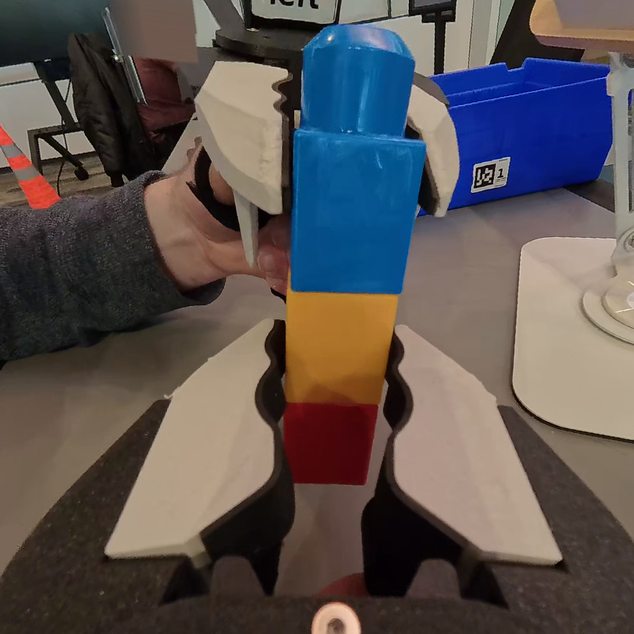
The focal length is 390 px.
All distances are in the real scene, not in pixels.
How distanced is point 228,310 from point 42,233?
13.7cm

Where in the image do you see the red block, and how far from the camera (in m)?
[329,442], 0.130 m

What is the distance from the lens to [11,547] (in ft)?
0.637

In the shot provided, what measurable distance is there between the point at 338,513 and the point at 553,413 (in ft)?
0.425

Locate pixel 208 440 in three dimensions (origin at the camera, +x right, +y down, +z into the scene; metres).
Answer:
(-0.022, 0.026, 0.080)

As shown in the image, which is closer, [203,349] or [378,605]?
[378,605]

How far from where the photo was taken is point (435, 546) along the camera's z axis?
2.41 inches

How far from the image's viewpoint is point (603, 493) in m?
0.167

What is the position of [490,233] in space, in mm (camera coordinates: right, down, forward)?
(174, -80, 392)

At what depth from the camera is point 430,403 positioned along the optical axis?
89 millimetres

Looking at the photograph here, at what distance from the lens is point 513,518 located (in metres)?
0.062

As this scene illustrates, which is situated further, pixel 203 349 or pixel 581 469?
pixel 203 349

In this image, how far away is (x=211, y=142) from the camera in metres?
0.118

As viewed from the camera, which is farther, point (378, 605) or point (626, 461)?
point (626, 461)

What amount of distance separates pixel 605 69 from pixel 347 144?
507 millimetres

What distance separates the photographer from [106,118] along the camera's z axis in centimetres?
200.0

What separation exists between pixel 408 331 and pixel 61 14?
403.7cm

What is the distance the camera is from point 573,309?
27.2cm

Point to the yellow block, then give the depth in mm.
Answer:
(339, 324), 110 mm

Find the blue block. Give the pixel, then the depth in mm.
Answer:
(351, 208), 96 mm
